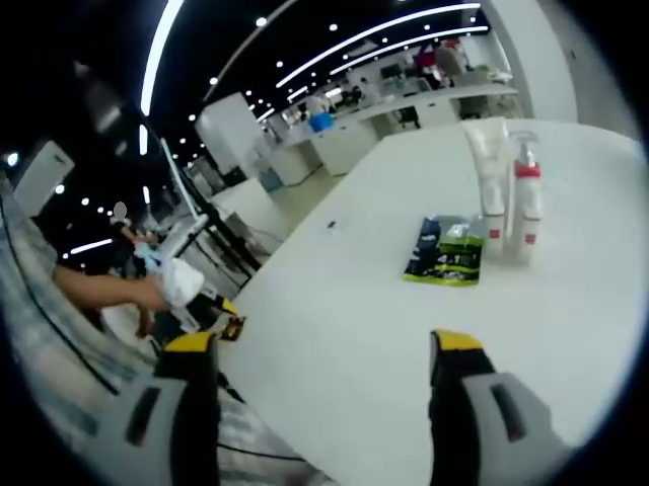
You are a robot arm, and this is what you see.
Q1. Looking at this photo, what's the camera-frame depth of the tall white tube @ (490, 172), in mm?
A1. approximately 185 millimeters

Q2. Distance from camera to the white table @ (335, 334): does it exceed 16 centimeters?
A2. yes

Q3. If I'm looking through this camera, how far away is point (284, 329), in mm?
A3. approximately 326 millimeters

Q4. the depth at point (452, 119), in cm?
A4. approximately 157.6 centimeters

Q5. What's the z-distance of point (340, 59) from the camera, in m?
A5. approximately 3.941 meters

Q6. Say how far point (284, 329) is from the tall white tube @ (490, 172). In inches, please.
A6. approximately 14.8 inches

